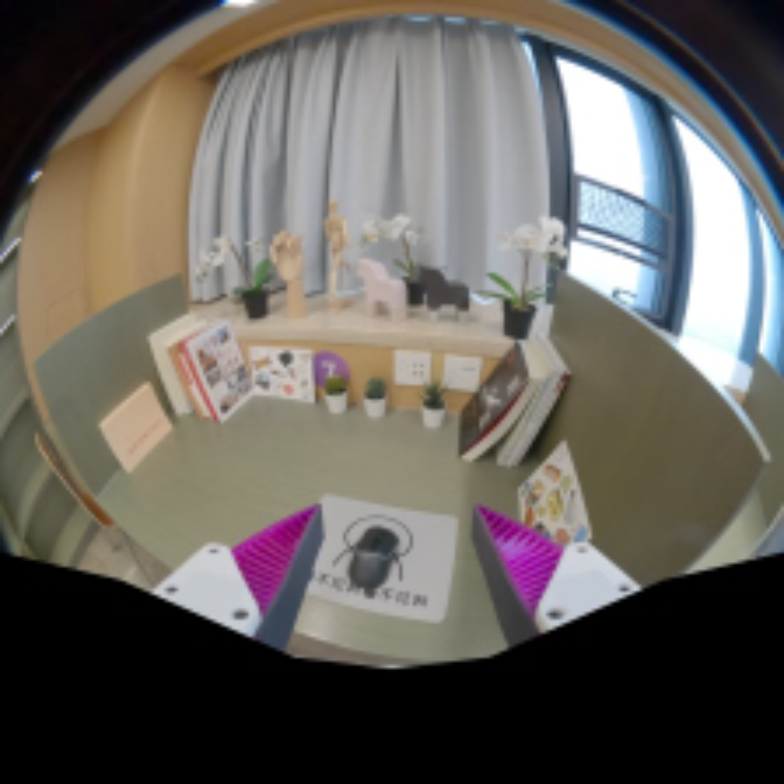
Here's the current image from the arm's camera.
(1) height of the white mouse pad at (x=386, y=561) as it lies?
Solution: Approx. 1.8 inches
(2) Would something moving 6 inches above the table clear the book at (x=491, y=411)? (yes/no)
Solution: No
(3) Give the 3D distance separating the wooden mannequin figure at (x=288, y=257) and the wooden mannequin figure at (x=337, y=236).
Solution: Approx. 6.1 inches
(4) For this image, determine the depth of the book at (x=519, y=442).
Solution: Approx. 22.4 inches
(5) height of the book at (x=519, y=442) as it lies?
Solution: Approx. 9.1 inches
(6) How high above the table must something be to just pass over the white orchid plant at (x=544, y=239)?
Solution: Approx. 18.7 inches
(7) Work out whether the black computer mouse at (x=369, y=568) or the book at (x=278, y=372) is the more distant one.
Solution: The book
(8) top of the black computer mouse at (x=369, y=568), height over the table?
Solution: Approx. 1.8 inches
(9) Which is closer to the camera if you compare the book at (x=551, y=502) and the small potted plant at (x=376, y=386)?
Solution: The book
